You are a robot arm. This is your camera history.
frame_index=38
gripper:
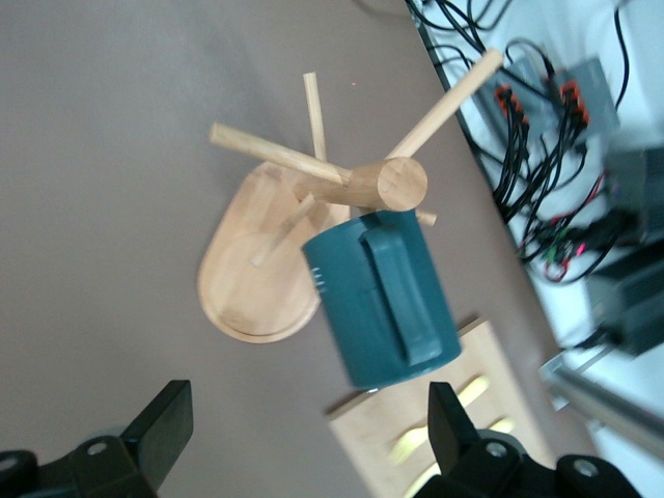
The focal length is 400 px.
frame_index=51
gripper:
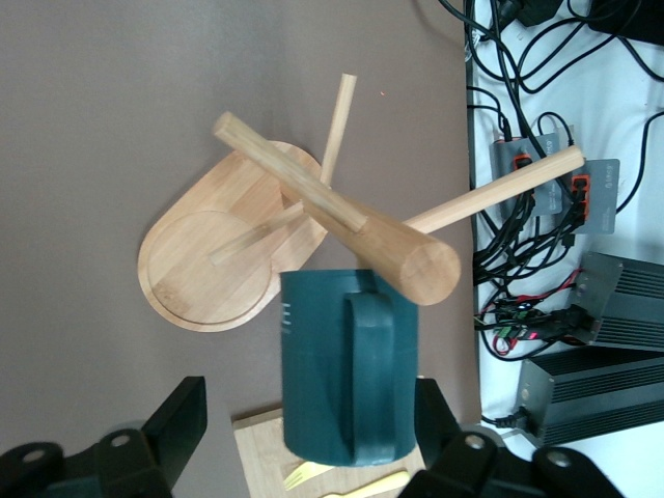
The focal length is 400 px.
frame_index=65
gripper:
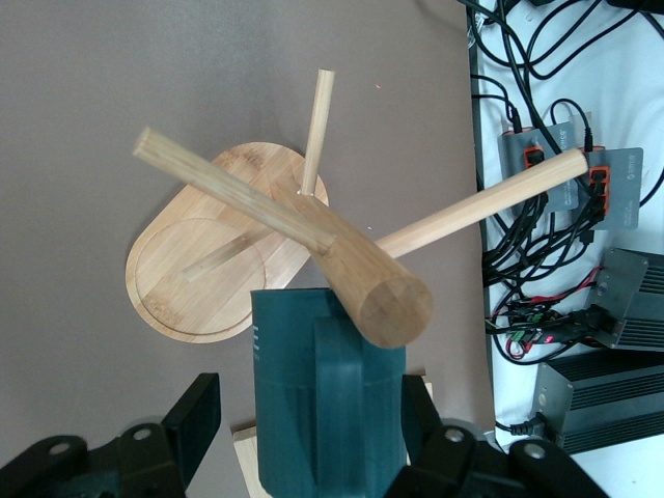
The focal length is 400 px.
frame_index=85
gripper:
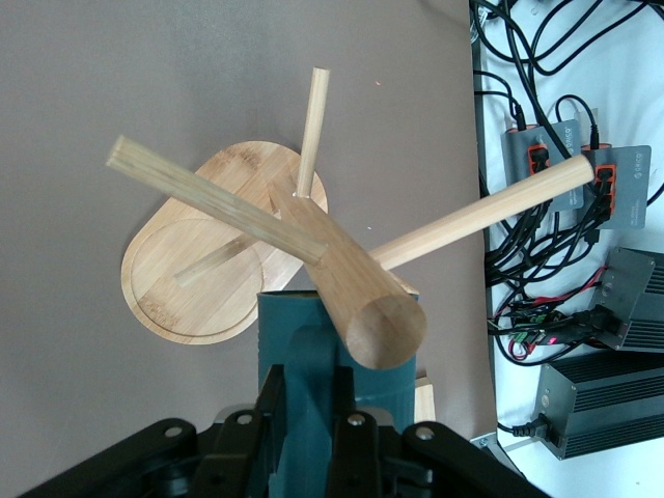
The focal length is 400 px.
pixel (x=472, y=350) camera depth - 495 mm.
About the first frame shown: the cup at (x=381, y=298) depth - 222 mm.
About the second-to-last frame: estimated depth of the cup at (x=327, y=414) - 148 mm.
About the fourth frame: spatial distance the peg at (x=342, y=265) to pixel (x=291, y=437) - 63 mm.
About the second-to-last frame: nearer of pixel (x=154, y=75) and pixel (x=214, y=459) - Pixel (x=154, y=75).
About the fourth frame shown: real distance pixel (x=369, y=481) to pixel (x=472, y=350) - 446 mm.
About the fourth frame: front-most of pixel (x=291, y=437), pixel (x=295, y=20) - Pixel (x=291, y=437).
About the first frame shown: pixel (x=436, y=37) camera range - 476 mm.
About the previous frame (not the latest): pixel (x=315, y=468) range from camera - 170 mm.
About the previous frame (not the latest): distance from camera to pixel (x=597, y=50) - 439 mm.
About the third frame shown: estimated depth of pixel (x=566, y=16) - 422 mm.
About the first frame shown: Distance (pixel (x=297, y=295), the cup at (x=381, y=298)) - 254 mm.
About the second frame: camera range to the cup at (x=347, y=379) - 187 mm.
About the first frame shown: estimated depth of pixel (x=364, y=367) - 237 mm.
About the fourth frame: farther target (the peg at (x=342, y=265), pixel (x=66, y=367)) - Pixel (x=66, y=367).
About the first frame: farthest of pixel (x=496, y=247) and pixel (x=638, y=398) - Pixel (x=638, y=398).
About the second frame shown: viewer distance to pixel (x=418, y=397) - 144 mm.
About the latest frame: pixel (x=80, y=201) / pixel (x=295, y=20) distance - 243 mm.
